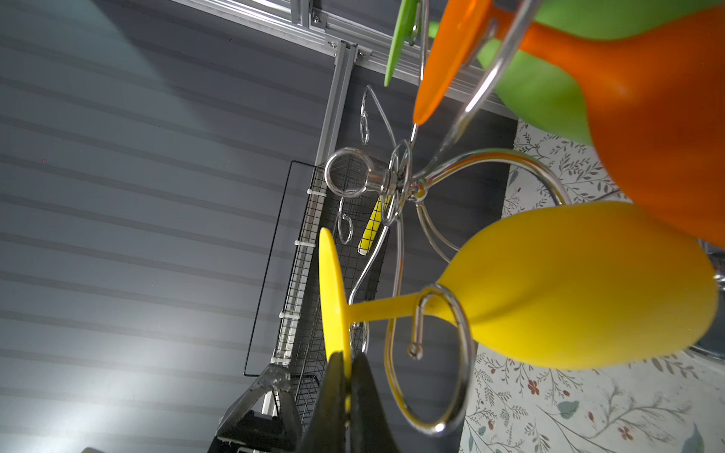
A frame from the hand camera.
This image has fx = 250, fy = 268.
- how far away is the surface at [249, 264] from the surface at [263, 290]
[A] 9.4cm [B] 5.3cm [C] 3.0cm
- [B]
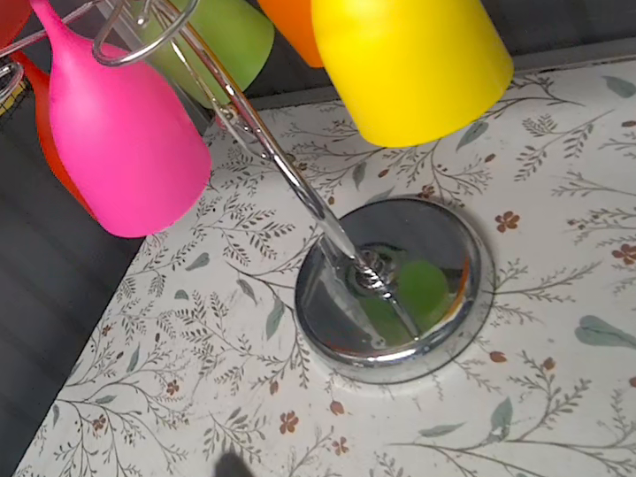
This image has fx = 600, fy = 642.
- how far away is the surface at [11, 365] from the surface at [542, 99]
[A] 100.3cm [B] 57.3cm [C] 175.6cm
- [B]
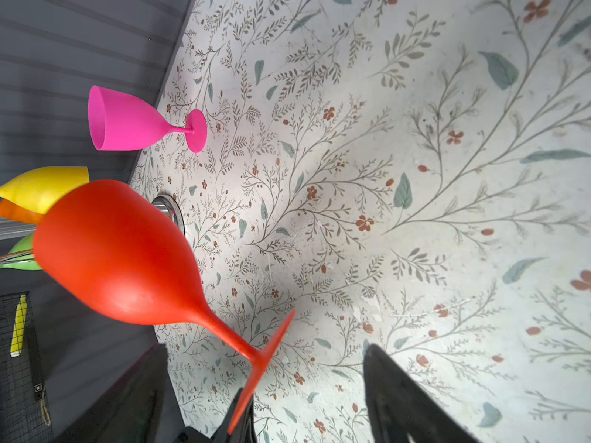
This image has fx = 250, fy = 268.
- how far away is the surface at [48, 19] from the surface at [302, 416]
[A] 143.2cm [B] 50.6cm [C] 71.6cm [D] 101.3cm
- [C]
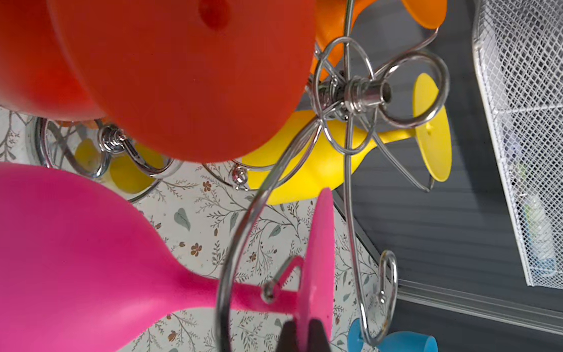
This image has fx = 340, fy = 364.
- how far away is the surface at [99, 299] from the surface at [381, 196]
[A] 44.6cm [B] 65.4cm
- [B]
